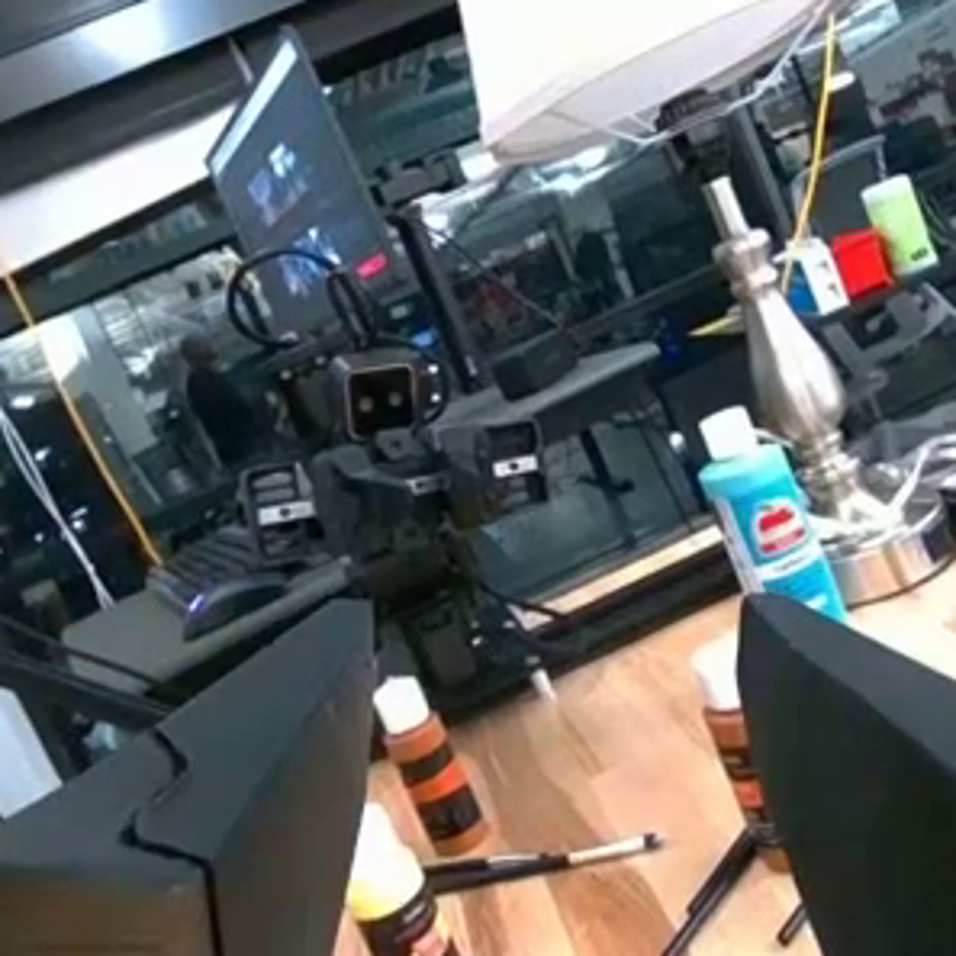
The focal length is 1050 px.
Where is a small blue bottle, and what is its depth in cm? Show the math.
Location: (751, 484)
Opposite edges: (726, 538), (804, 507)
Span in the image = √((804 - 726)² + (538 - 507)²) = 84 px
Actual span ≈ 4.6 cm
Distance from the camera = focal length × actual span / span in the image = 1050 × 4.6 / 84 = 57.5 cm
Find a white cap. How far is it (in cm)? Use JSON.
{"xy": [729, 426], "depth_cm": 61.6}
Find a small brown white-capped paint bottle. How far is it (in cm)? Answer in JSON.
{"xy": [413, 732], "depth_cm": 57.4}
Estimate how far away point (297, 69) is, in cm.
128.6
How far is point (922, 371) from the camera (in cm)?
393.1
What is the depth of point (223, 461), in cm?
352.8
